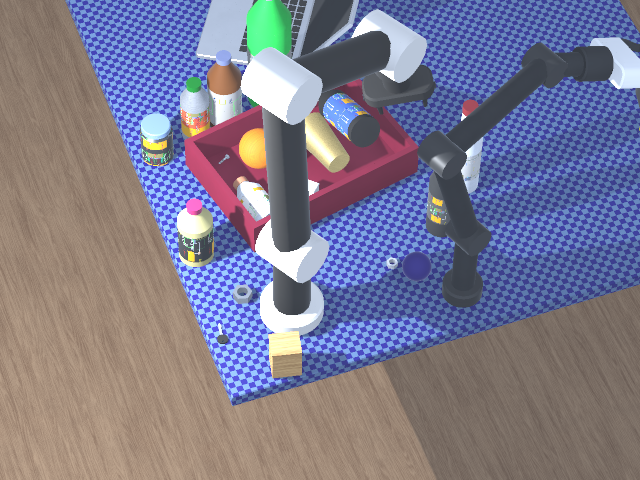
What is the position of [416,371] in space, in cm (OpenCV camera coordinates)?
(21.6, 29.4, 496.9)

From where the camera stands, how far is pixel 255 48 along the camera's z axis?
436.4cm

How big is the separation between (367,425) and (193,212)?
922 mm

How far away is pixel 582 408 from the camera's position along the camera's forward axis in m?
4.92

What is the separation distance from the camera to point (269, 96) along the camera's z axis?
362.1 centimetres

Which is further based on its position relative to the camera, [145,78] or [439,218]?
[145,78]

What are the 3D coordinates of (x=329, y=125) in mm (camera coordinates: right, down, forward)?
(19, -231, 4479)

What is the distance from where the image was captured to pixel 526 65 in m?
4.04

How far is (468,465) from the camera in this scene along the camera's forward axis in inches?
189.78

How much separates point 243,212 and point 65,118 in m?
1.28

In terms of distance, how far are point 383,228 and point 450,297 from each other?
0.728 feet

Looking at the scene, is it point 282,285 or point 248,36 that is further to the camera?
point 248,36

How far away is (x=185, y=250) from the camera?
13.867 feet

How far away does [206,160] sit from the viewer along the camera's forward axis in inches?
170.26

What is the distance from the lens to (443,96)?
4.54 m

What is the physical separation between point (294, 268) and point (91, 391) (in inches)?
42.46

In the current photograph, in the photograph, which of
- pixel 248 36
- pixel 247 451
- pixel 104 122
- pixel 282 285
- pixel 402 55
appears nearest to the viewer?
pixel 402 55

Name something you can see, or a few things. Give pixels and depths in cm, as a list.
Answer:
- jar (156, 139): 434.3 cm
- ball (416, 266): 420.4 cm
